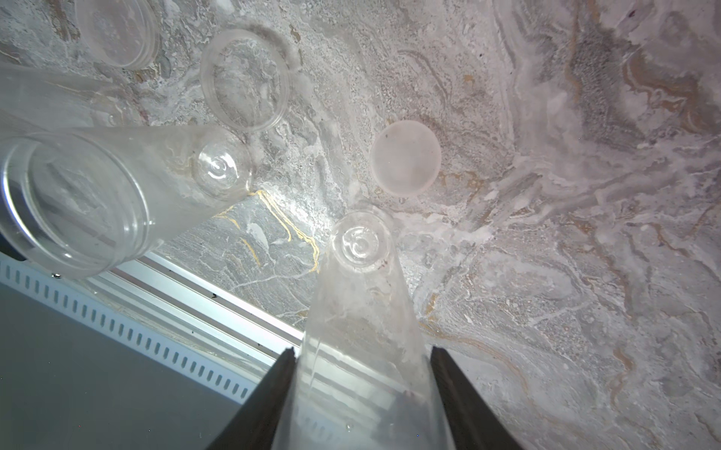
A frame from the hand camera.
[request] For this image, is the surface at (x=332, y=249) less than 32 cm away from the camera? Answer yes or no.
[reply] Yes.
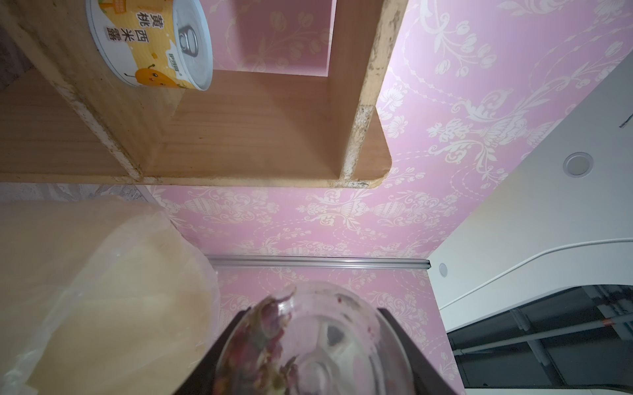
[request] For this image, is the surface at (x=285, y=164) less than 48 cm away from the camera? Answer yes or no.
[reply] Yes.
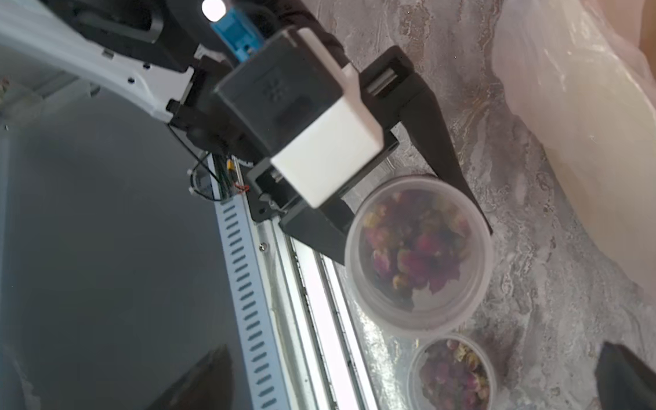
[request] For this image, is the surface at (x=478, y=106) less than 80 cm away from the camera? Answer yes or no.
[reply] Yes.
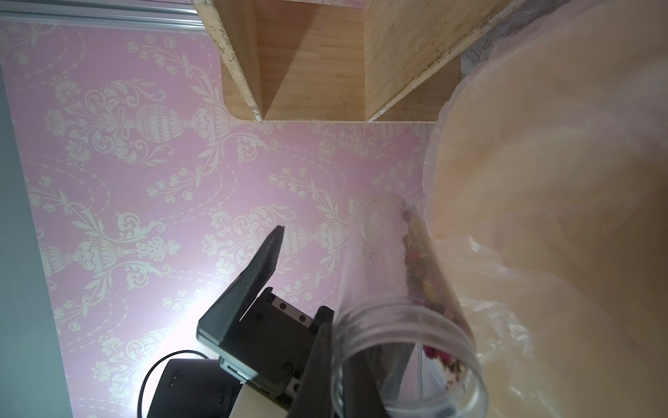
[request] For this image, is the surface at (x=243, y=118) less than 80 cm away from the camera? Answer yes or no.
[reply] Yes.
